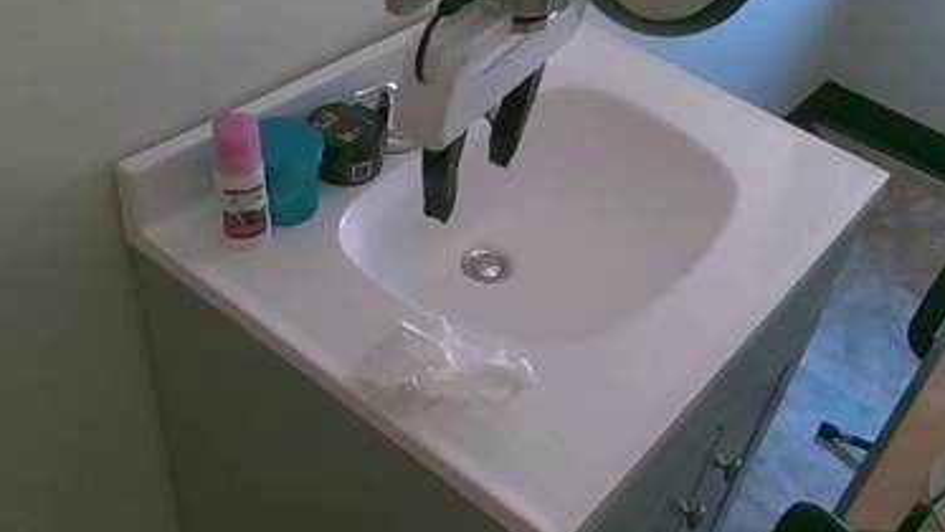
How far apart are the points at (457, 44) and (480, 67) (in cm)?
4.3
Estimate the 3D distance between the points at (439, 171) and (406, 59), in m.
0.108
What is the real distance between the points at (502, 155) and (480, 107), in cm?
12.8
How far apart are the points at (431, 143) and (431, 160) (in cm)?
6.7
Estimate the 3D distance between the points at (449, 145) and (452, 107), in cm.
5.0
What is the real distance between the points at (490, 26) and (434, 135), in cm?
7.4
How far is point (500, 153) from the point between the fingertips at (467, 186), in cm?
4.1
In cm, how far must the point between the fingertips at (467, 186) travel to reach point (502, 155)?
4.1
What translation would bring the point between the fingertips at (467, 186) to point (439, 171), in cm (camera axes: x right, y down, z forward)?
-1.5, -0.4, -7.5
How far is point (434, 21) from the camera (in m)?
0.565
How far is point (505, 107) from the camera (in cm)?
74.5
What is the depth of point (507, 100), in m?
0.740
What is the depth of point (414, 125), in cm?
60.5
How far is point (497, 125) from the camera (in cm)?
75.8
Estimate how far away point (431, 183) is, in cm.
69.3
